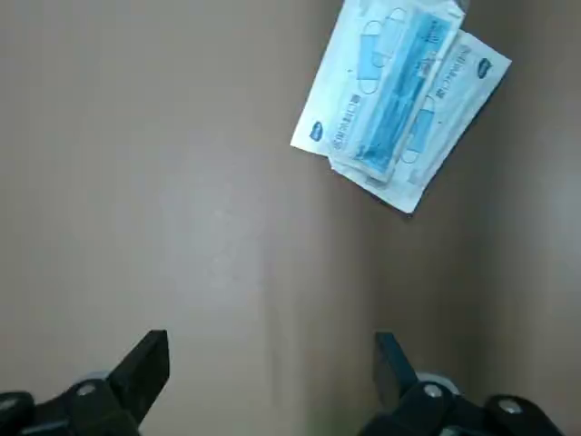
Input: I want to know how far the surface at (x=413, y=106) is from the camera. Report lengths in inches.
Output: 18.5 inches
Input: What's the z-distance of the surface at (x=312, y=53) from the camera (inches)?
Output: 18.8 inches
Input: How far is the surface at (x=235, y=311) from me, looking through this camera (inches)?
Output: 22.5 inches
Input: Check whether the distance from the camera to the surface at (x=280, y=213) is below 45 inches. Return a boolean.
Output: true
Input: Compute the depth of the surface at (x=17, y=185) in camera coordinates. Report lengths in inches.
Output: 20.5 inches
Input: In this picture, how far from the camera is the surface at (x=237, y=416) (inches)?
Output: 24.5 inches
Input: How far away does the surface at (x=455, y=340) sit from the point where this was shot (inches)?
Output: 23.1 inches
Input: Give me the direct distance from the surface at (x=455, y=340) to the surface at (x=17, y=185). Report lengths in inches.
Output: 28.7 inches
